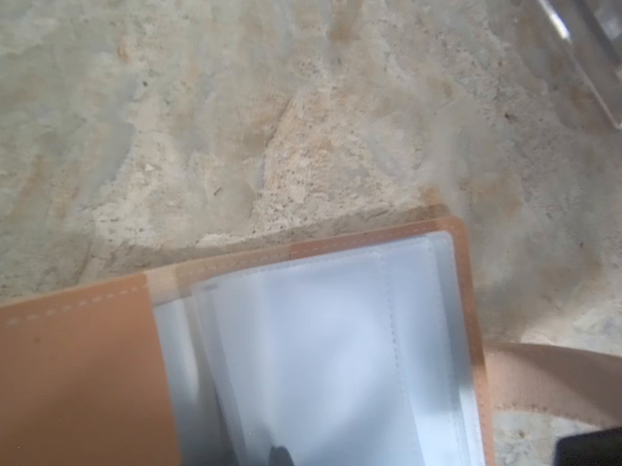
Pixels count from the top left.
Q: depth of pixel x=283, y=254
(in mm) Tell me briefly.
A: From the lens, pixel x=283, y=254 is about 100 millimetres away.
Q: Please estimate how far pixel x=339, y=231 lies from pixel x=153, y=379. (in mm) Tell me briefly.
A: From pixel x=339, y=231 to pixel x=153, y=379 it is 64 millimetres.
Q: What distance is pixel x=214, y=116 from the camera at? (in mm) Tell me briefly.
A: Measured from the camera, pixel x=214, y=116 is 96 millimetres away.
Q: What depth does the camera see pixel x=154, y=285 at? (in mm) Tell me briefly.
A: Pixel x=154, y=285 lies at roughly 85 millimetres from the camera.
